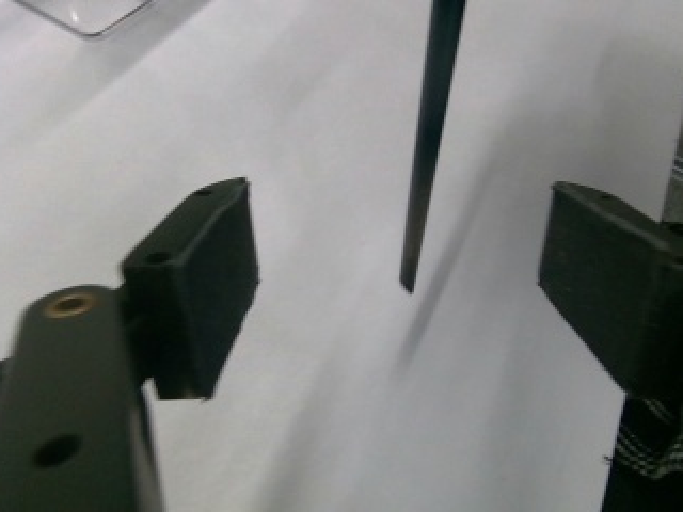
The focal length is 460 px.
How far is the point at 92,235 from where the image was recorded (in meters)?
0.197

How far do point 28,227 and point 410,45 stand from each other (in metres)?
0.221

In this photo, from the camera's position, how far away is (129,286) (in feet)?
0.261

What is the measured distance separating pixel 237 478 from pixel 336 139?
0.519 ft

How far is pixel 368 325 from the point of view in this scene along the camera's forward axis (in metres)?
0.191

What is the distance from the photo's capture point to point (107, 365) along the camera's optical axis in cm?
6.7

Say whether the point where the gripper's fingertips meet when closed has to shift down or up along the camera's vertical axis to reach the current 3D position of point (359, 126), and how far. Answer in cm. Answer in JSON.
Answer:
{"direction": "up", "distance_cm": 6.3}

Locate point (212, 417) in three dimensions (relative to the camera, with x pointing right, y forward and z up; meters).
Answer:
(-0.046, 0.169, -0.058)

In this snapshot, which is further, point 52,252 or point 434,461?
point 52,252

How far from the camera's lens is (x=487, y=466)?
170 mm

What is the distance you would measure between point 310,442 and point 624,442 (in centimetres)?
12.7

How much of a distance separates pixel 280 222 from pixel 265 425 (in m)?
0.086

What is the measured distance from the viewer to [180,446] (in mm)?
163

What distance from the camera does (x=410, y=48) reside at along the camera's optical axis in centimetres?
27.7

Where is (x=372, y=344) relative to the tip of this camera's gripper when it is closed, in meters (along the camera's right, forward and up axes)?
(0.000, 0.080, -0.040)

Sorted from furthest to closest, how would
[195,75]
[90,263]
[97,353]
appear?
[195,75] → [90,263] → [97,353]

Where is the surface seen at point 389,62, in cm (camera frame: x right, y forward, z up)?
(2.8, 26.9, 11.3)

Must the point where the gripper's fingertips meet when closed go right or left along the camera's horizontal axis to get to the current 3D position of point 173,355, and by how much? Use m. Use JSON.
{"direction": "left", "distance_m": 0.042}

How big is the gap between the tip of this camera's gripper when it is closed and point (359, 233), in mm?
105

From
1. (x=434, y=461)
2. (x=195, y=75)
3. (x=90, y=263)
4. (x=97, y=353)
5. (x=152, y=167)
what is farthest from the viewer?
(x=195, y=75)

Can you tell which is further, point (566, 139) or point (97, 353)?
point (566, 139)

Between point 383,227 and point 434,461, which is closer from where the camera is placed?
point 434,461

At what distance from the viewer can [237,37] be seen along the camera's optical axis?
0.863ft

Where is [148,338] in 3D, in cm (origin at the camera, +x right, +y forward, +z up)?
(-3.3, 8.3, -1.4)

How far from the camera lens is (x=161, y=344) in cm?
8.3

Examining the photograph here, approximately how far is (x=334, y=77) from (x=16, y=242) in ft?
0.555

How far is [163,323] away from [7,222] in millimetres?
157
